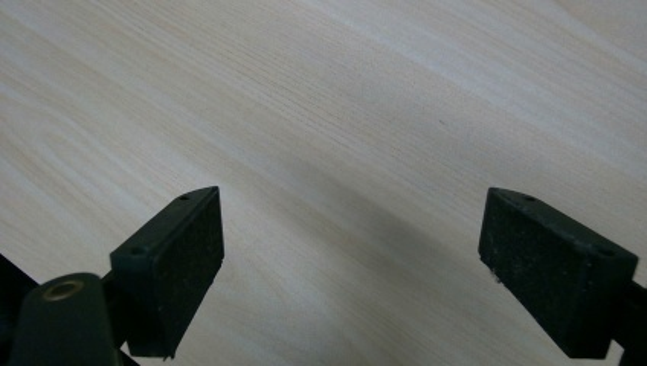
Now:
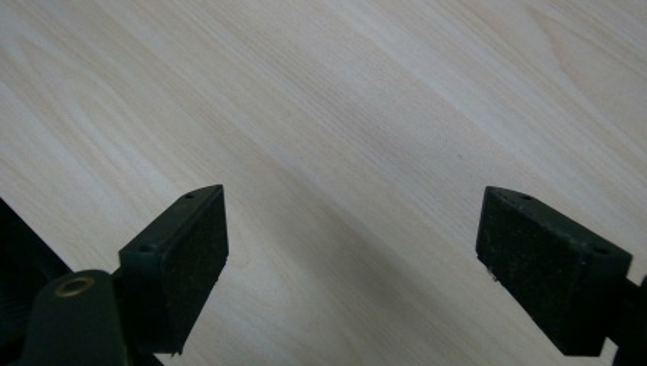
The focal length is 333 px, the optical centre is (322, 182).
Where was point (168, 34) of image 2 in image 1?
[115, 52]
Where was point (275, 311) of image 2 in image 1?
[269, 321]
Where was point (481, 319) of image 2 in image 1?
[493, 299]
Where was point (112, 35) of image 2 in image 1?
[62, 66]
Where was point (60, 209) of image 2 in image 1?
[47, 250]
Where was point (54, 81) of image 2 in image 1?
[18, 124]
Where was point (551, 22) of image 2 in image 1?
out of view
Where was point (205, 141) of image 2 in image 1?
[170, 156]
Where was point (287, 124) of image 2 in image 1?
[249, 122]
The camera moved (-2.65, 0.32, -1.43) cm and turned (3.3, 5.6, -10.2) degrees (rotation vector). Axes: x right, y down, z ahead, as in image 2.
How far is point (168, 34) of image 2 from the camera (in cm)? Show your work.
Match in image 1: (115, 52)
Lens distortion: small
With the camera's turn undone = (115, 52) rotated by (-3.3, -5.6, 10.2) degrees = (99, 27)
Parallax in x = 99 - 168 = -69 px
Pixels from centre = 99 - 322 = -223 px
Depth = (focal length * move right - pixels from centre * move ahead) / parallax = (333 * (-2.65) - (-223) * (-1.43)) / (-69) = (-882.45 - 318.89) / (-69) = -1201.34 / (-69) = 17.4 cm
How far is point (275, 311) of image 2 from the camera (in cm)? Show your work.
Match in image 1: (269, 321)
Lens distortion: small
With the camera's turn undone = (269, 321) rotated by (-3.3, -5.6, 10.2) degrees = (206, 333)
Parallax in x = 206 - 275 = -69 px
Pixels from centre = 206 - 322 = -116 px
Depth = (focal length * move right - pixels from centre * move ahead) / parallax = (333 * (-2.65) - (-116) * (-1.43)) / (-69) = (-882.45 - 165.88) / (-69) = -1048.33 / (-69) = 15.2 cm
